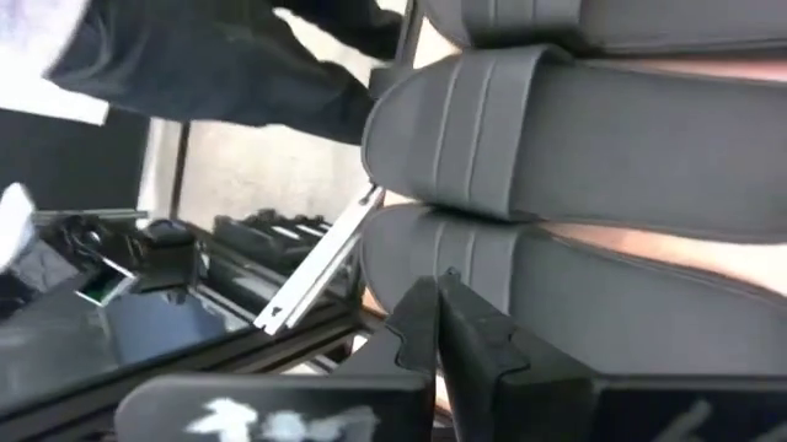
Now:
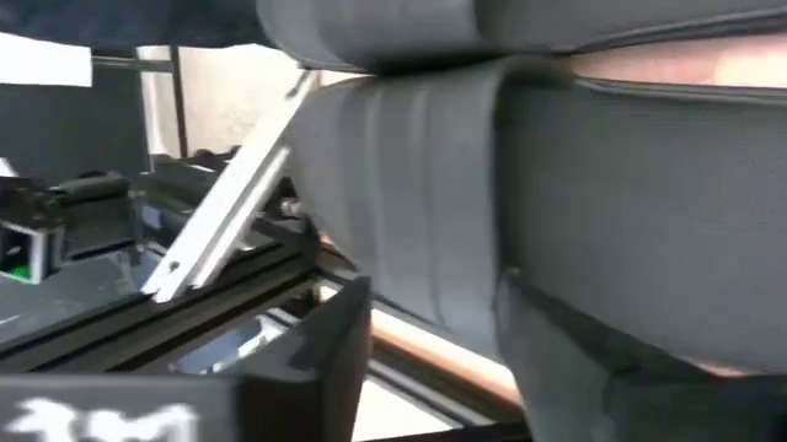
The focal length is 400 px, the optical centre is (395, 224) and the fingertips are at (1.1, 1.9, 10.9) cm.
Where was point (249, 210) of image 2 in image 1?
[328, 275]
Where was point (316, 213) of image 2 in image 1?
[371, 284]
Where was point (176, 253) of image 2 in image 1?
[278, 300]
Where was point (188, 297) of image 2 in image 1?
[279, 336]
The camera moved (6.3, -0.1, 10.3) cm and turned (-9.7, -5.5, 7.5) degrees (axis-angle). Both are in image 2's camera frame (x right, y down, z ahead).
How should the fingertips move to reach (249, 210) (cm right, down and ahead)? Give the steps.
Match in image 1: (328, 275)
Lens distortion: small
Corrected for the turn = (328, 275) rotated by (9.7, 5.5, -7.5) degrees = (370, 213)
Shift in x = 370 - 249 = 121 px
Pixels from centre = 370 - 395 = -25 px
Depth = (focal length * move right - pixels from centre * move ahead) / shift = (400 * 6.3 - (-25) * 10.3) / 121 = (2520 - (-257.5)) / 121 = 2777.5 / 121 = 23.0 cm
Right of the camera = (x - centre x) * depth / focal length = (249 - 395) * 23.0 / 400 = -8.4 cm
Down from the camera = (y - centre y) * depth / focal length = (210 - 224) * 23.0 / 400 = -0.8 cm
From the fingertips = (right, down, depth) - fingertips = (-8.4, -0.8, 23.0) - (1.1, 1.9, 10.9) = (-9.5, -2.7, 12.1) cm
Would the fingertips close on that exact spot? no
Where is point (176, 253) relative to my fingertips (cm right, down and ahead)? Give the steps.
Match in image 1: (278, 300)
Lens distortion: small
Corrected for the turn = (278, 300) rotated by (9.7, 5.5, -7.5) degrees = (327, 242)
Shift in x = 327 - 176 = 151 px
Pixels from centre = 327 - 395 = -68 px
Depth = (focal length * move right - pixels from centre * move ahead) / shift = (400 * 6.3 - (-68) * 10.3) / 151 = (2520 - (-700.4)) / 151 = 3220.4 / 151 = 21.3 cm
Right of the camera = (x - centre x) * depth / focal length = (176 - 395) * 21.3 / 400 = -11.7 cm
Down from the camera = (y - centre y) * depth / focal length = (253 - 224) * 21.3 / 400 = 1.5 cm
From the fingertips = (right, down, depth) - fingertips = (-11.7, 1.5, 21.3) - (1.1, 1.9, 10.9) = (-12.8, -0.4, 10.4) cm
Would the fingertips close on that exact spot? no
